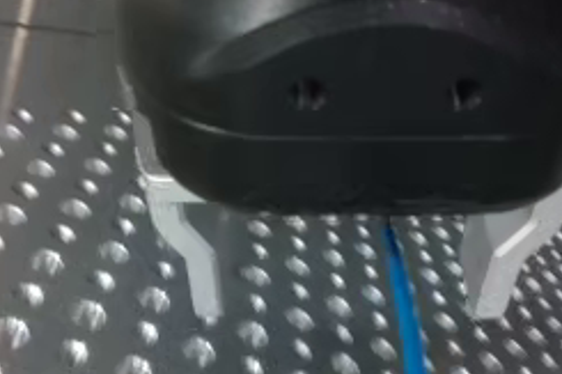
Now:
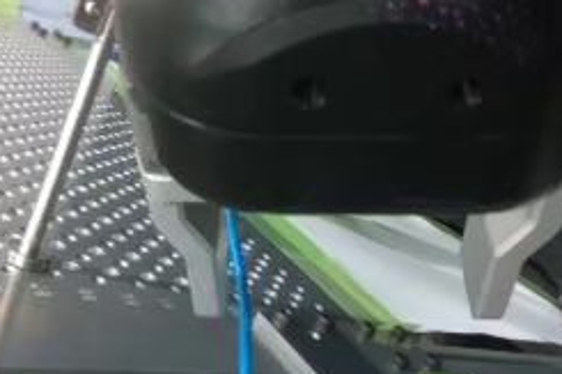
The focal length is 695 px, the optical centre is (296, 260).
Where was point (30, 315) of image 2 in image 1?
[68, 1]
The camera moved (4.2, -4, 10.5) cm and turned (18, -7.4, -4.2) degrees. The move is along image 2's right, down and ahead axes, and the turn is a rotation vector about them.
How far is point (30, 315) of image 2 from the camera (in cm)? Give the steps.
Same point in image 1: (68, 1)
Lens distortion: small
Without the rotation = (68, 1) rotated by (-18, 7.4, 4.2) degrees = (186, 223)
Parallax in x = 186 − 30 = 156 px
Pixels from centre = 186 − 296 = -110 px
Depth = (focal length × move right − pixels from centre × move ahead) / parallax = (695 × 4.2 − (-110) × 10.5) / 156 = (2919 − (-1155)) / 156 = 4074 / 156 = 26.1 cm
